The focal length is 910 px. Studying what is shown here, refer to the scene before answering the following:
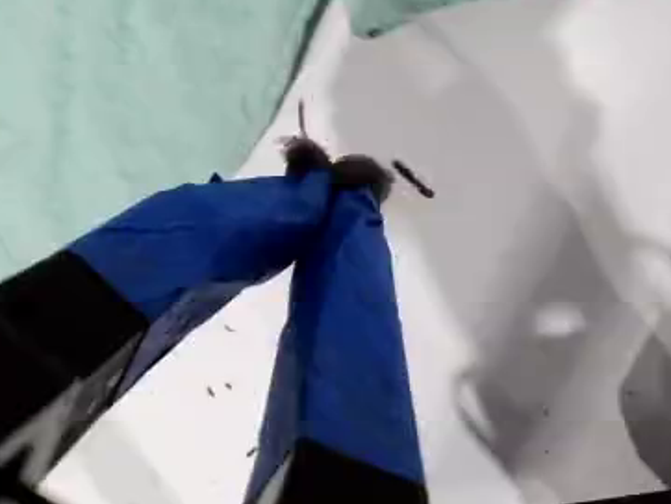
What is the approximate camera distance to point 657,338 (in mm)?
248

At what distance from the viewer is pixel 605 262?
0.249 m

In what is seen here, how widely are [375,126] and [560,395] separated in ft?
0.312

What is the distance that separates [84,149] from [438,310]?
143 millimetres

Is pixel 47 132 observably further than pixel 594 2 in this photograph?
Yes

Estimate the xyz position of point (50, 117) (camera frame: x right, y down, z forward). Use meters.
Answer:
(-0.104, -0.049, 0.330)

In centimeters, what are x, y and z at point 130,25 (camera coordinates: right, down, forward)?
(-6.9, -7.6, 30.2)

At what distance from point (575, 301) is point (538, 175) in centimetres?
3.7

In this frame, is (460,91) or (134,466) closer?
(460,91)

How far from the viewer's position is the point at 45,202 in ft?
1.124

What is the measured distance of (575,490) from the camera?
271 millimetres

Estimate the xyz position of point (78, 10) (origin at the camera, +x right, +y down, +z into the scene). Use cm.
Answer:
(-8.8, -8.3, 31.0)

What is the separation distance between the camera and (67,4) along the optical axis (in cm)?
31.1

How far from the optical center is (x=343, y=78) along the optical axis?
0.270m

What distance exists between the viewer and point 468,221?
0.866 feet

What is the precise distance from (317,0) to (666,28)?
0.097 m

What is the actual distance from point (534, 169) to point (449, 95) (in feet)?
0.103

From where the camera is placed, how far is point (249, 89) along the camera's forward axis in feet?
0.944

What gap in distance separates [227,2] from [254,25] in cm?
1.2

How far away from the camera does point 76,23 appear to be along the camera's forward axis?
31.2 centimetres
